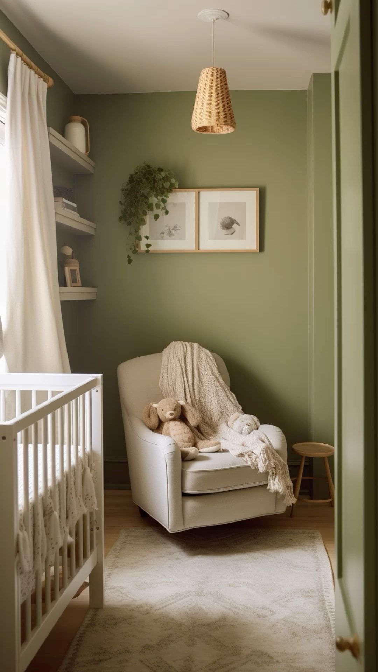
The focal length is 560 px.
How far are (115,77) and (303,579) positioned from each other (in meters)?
2.92

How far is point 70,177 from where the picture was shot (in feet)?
11.9

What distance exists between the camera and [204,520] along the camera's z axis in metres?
2.69

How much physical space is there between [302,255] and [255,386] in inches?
35.5

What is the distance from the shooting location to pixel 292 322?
3.62m

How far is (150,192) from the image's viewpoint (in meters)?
3.53

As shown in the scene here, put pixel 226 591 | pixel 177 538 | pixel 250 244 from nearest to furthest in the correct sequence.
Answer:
pixel 226 591 → pixel 177 538 → pixel 250 244

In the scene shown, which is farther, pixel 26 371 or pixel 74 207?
pixel 74 207

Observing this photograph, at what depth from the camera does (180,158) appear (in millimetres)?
3619

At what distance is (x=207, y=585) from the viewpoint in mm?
2389

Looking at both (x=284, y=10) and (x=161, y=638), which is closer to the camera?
(x=161, y=638)

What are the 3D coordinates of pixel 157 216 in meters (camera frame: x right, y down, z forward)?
(-0.20, -0.75, 3.52)

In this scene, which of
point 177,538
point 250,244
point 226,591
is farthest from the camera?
point 250,244

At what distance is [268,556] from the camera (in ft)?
8.75

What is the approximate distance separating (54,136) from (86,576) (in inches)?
82.9

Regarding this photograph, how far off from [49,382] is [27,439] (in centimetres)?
78

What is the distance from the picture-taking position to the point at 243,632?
2039mm

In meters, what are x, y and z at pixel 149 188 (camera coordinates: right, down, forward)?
(-0.24, -0.92, 3.52)

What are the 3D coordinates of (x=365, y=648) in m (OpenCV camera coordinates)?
(0.22, 0.39, 0.70)

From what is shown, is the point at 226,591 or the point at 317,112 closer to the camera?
the point at 226,591

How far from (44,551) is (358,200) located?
52.3 inches

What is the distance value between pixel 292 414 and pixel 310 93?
6.57 feet

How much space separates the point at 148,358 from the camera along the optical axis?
3396 mm
